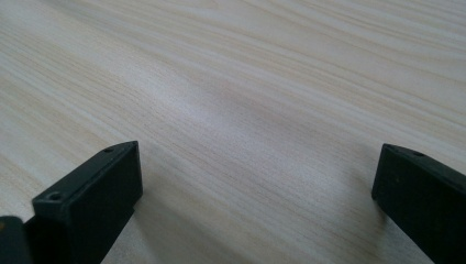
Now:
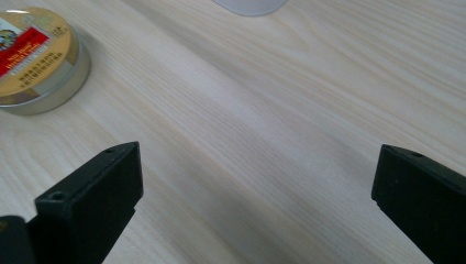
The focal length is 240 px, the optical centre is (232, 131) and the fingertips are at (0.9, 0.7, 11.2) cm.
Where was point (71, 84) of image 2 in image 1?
out of view
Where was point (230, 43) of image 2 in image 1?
[127, 9]
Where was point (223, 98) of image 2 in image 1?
[117, 66]
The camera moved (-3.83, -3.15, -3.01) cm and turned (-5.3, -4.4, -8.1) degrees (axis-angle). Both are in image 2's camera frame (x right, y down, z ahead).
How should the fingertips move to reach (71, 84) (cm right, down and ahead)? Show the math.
Same point in image 1: out of view, so can't triangulate
Estimated depth ~ 15.1 cm
Right of the camera = (x - centre x) * depth / focal length = (71 - 232) * 15.1 / 240 = -10.1 cm
Down from the camera = (y - centre y) * depth / focal length = (84 - 131) * 15.1 / 240 = -3.0 cm
From the fingertips = (right, down, depth) - fingertips = (-10.1, -3.0, 15.1) - (0.9, 0.7, 11.2) = (-11.0, -3.7, 3.9) cm
Between the fingers? no
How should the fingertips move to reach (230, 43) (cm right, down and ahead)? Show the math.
Same point in image 1: (127, 9)
Lens distortion: small
With the camera's turn undone = (127, 9) rotated by (5.3, 4.4, 8.1) degrees = (163, -29)
Parallax in y = -29 - 43 = -72 px
Pixels from centre = -29 - 131 = -160 px
Depth = (focal length * move down - pixels from centre * move ahead) / parallax = (240 * (-3.15) - (-160) * (-3.01)) / (-72) = (-756 - 481.6) / (-72) = -1237.6 / (-72) = 17.2 cm
Right of the camera = (x - centre x) * depth / focal length = (230 - 232) * 17.2 / 240 = -0.1 cm
Down from the camera = (y - centre y) * depth / focal length = (43 - 131) * 17.2 / 240 = -6.3 cm
From the fingertips = (right, down, depth) - fingertips = (-0.1, -6.3, 17.2) - (0.9, 0.7, 11.2) = (-1.0, -7.0, 6.0) cm
Between the fingers? no
